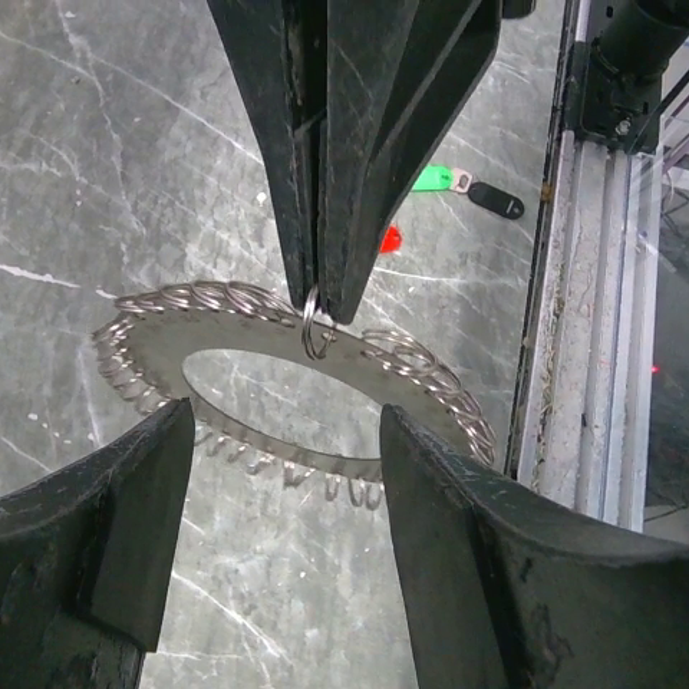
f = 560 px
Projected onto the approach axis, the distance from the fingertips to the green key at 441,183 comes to 32.5 cm.
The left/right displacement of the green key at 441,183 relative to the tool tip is 11.8 cm right.
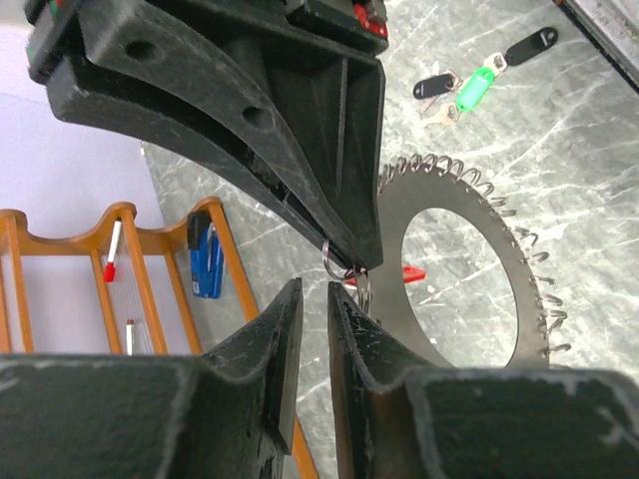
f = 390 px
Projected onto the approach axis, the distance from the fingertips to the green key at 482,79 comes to 32.2 cm.
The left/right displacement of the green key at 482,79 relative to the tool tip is 17.0 cm right.
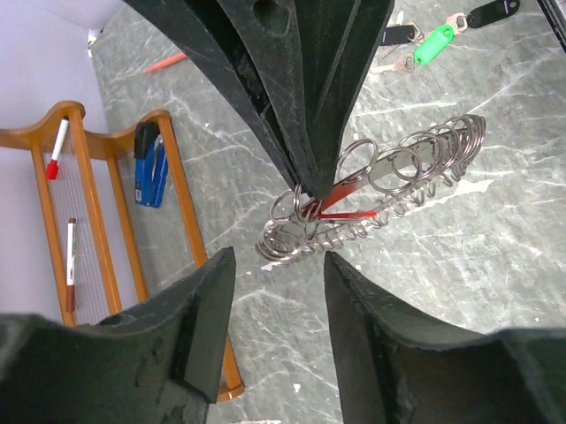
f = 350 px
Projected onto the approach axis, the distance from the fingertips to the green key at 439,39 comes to 33.1 cm.
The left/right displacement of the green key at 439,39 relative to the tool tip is 17.5 cm right.
